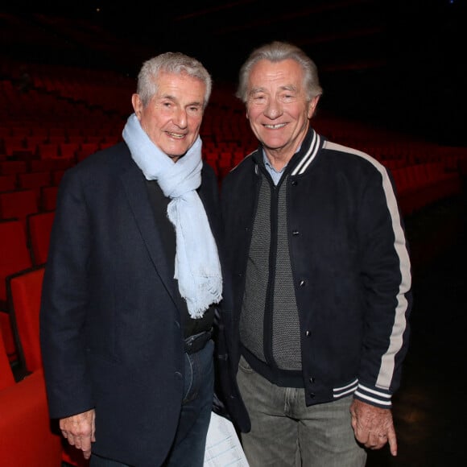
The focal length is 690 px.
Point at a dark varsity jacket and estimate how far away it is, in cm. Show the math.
Position in the image: (328, 273)
Edge pixels: (311, 128), (342, 396)
Apparent span = √((342 - 311)² + (396 - 128)²) = 270 px
Physical span ≈ 64.0 cm
Distance = focal length · physical span / apparent span = 690 · 64.0 / 270 = 163.6 cm
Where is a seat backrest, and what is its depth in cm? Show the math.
Position in the image: (26, 313)
Edge pixels: (24, 270), (30, 371)
Apparent span = √((30 - 24)² + (371 - 270)²) = 101 px
Physical span ≈ 28.3 cm
Distance = focal length · physical span / apparent span = 690 · 28.3 / 101 = 193.3 cm
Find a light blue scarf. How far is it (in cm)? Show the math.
Position in the image: (182, 216)
Edge pixels: (134, 113), (211, 303)
Apparent span = √((211 - 134)² + (303 - 113)²) = 205 px
Physical span ≈ 47.7 cm
Distance = focal length · physical span / apparent span = 690 · 47.7 / 205 = 160.6 cm
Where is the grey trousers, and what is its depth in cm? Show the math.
Position in the image: (295, 427)
Edge pixels: (240, 391), (365, 460)
Apparent span = √((365 - 240)² + (460 - 391)²) = 143 px
Physical span ≈ 36.3 cm
Distance = focal length · physical span / apparent span = 690 · 36.3 / 143 = 175.2 cm
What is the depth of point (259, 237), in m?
1.711
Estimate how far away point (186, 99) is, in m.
1.614
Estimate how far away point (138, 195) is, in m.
1.537
